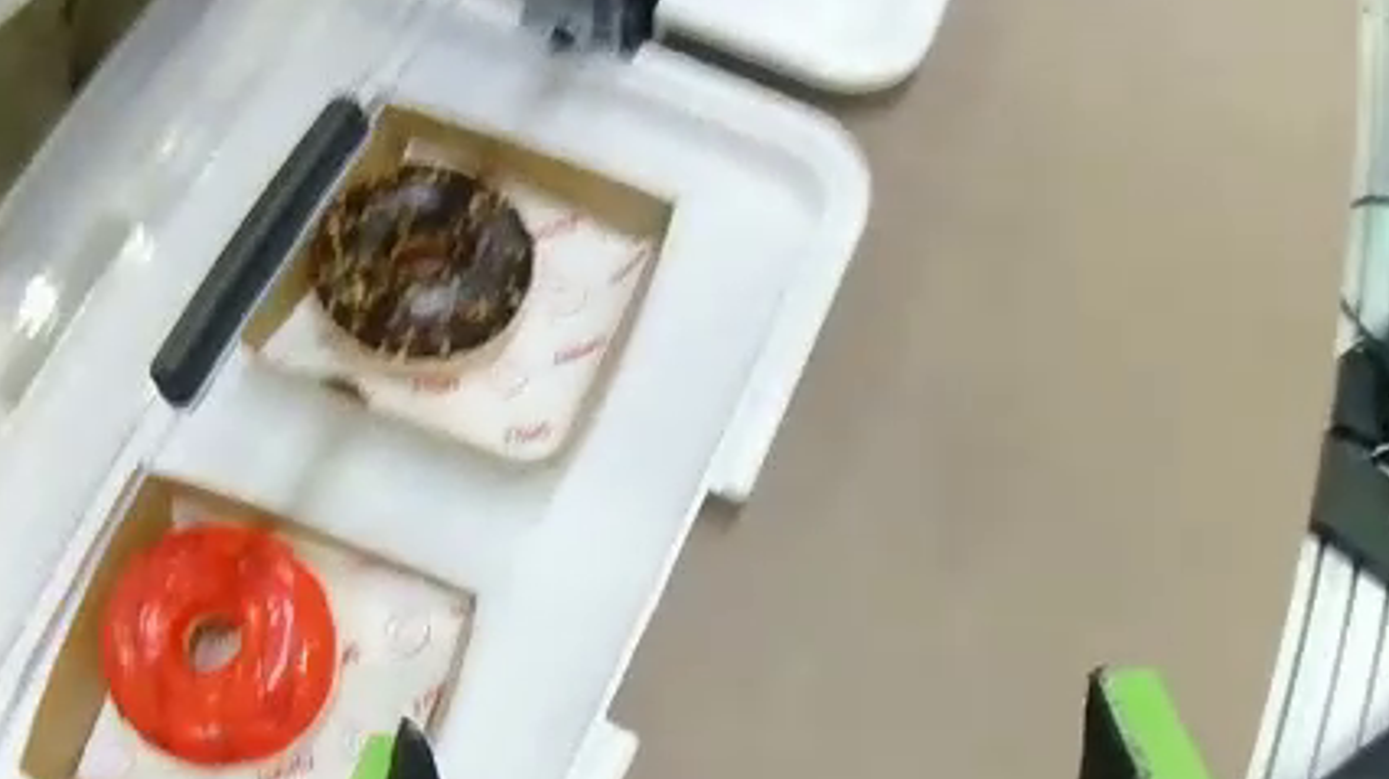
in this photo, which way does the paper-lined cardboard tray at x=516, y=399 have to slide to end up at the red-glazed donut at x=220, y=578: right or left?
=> Left.
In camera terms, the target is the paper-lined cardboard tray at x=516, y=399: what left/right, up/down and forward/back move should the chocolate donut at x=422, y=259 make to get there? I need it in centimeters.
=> Right by 3.8 centimeters, then down by 5.7 centimeters, then forward by 0.8 centimeters.
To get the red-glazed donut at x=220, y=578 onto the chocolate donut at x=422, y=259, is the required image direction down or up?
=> Up.
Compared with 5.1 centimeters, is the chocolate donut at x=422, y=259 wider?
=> Yep.
